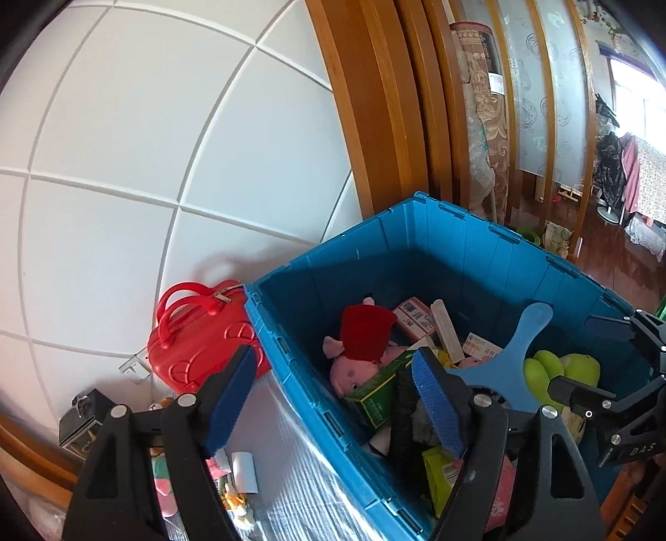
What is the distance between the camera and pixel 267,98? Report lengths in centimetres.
41.5 cm
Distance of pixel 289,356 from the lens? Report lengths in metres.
0.274 m
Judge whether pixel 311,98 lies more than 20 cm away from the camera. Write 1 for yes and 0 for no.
1
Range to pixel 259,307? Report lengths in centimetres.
34.3 cm
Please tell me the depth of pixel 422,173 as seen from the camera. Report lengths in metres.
0.535 m
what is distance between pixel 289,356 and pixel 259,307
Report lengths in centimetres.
9.9 cm
